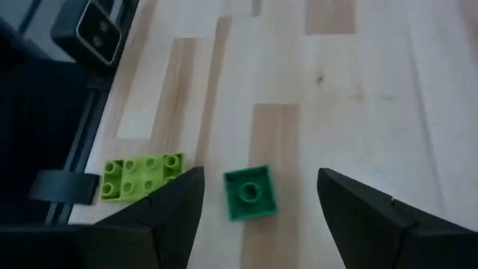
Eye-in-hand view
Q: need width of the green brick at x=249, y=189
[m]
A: 0.031
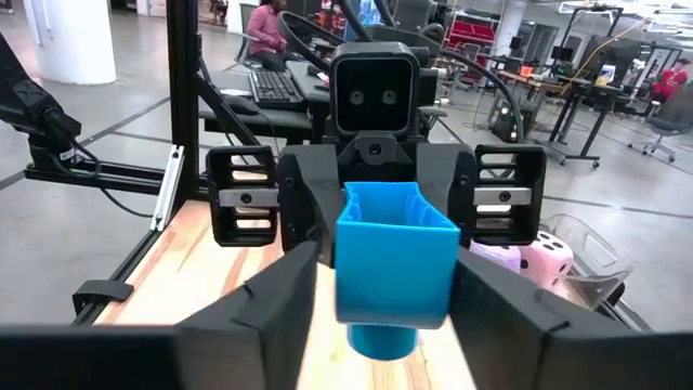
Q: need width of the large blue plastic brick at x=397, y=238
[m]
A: 0.031
